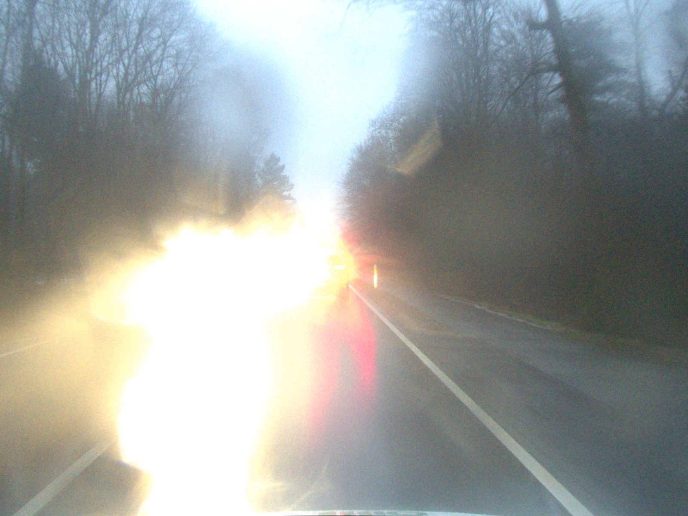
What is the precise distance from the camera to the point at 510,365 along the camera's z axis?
9.58m

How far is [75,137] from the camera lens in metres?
38.2

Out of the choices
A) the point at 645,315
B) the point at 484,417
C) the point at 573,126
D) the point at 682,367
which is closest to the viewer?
the point at 484,417

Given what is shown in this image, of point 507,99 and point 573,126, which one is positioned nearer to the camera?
point 573,126

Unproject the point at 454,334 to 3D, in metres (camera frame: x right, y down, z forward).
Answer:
(2.24, 1.47, 14.07)

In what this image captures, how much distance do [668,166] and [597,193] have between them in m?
4.26

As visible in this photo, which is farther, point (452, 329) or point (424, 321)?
point (424, 321)

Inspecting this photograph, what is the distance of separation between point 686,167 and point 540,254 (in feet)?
36.8

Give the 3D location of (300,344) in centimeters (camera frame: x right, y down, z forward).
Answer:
(-134, 253, 2142)

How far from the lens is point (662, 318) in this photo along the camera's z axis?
21.7m

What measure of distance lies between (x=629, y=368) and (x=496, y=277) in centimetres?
2390

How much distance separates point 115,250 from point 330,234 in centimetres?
2370

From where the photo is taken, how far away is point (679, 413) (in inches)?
283

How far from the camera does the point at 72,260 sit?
3803 cm

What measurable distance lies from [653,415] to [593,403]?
0.73 metres

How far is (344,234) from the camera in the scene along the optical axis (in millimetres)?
21528

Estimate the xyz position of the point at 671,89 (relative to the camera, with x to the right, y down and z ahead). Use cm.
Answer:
(857, -422, 1825)

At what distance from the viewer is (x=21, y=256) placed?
30.3 m

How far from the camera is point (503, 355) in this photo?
35.2 feet

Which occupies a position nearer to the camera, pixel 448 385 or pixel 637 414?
pixel 637 414

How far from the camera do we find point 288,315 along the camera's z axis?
21.4 metres

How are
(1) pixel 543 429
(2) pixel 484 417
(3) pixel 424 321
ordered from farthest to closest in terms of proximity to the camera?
(3) pixel 424 321 → (2) pixel 484 417 → (1) pixel 543 429

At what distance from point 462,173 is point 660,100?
24.8 metres
